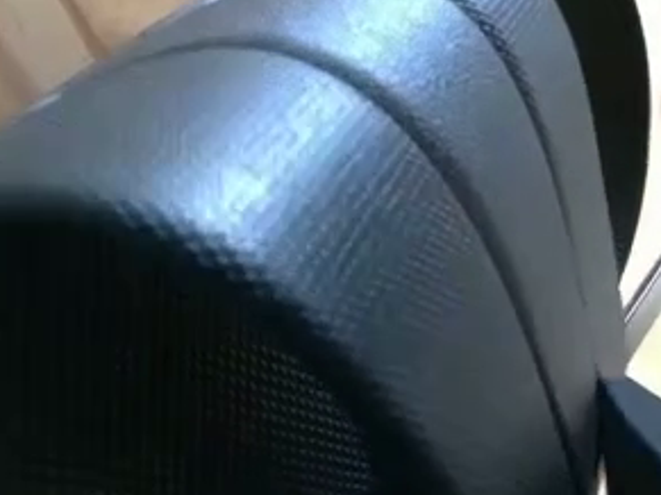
Q: farther from camera: point (569, 91) or point (505, 250)?
A: Of point (569, 91) and point (505, 250), the one with the larger depth is point (569, 91).
Q: What is the distance between the camera and point (321, 44)? Report lengths in mm. A rough figure will do.
A: The camera's distance to point (321, 44) comes out to 82 millimeters.
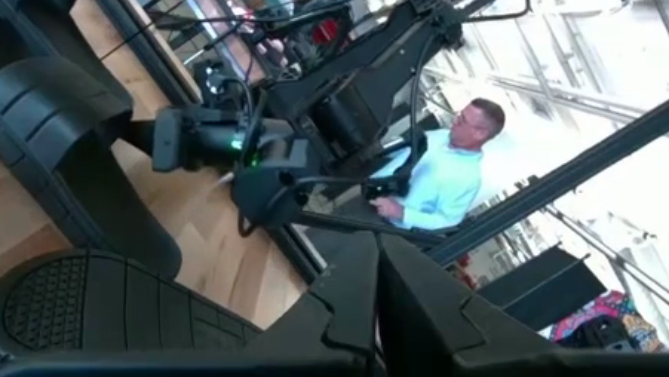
Q: farther from camera: point (189, 272) or point (36, 117)?
A: Of point (189, 272) and point (36, 117), the one with the larger depth is point (189, 272).
Q: What is the distance between the camera and point (398, 306)? Report lengths in mm. A rough figure will do.
A: The camera's distance to point (398, 306) comes out to 83 millimeters.
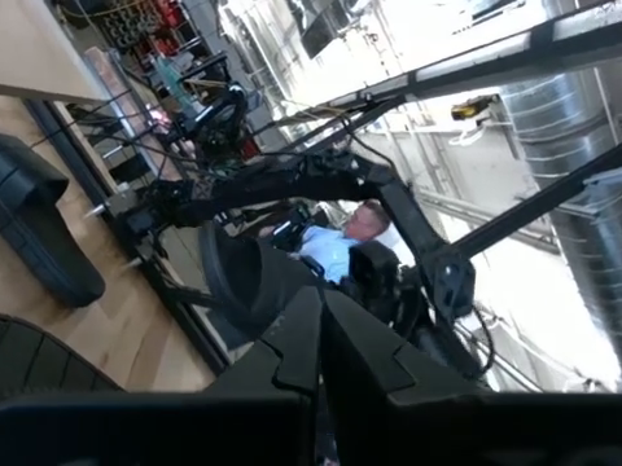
Q: farther from camera: point (586, 42) or point (293, 49)?
A: Of point (586, 42) and point (293, 49), the one with the larger depth is point (293, 49).
Q: What is the distance between the camera and point (534, 102)? Report lengths in mm. A rough figure will do.
A: The camera's distance to point (534, 102) comes out to 2536 millimeters.
